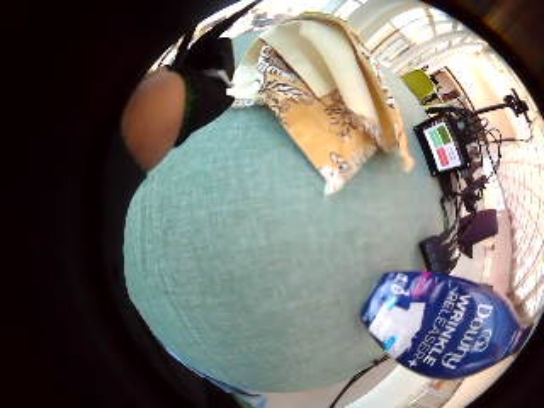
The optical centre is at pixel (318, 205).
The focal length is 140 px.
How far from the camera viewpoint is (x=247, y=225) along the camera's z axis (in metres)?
0.109

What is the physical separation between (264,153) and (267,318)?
16.2 cm

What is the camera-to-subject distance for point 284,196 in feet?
0.411

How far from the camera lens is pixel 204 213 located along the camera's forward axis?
94 millimetres

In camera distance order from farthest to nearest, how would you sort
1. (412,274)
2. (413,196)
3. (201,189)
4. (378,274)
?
(413,196), (378,274), (412,274), (201,189)

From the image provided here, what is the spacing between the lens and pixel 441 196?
28.0cm

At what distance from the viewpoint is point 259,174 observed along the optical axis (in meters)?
0.118

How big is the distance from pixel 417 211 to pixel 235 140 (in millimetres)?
289

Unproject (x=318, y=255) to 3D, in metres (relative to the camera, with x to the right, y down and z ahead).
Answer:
(0.000, 0.049, 0.131)

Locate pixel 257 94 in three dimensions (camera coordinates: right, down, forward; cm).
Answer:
(-6.8, -12.4, 11.1)

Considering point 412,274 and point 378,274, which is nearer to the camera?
point 412,274

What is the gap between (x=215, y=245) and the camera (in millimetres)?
94

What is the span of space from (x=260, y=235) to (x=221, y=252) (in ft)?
0.130

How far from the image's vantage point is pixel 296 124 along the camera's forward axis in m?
0.128

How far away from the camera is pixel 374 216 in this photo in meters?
0.165

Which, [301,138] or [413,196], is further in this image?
[413,196]

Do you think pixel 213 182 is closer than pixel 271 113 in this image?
Yes

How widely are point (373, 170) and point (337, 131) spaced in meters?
0.070

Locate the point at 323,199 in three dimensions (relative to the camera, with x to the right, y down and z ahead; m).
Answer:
(0.005, -0.006, 0.141)

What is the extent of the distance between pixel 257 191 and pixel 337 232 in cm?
8.8

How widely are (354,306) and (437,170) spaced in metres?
0.330

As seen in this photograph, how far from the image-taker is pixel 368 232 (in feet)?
0.520

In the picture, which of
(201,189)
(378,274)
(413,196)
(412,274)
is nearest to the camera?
(201,189)
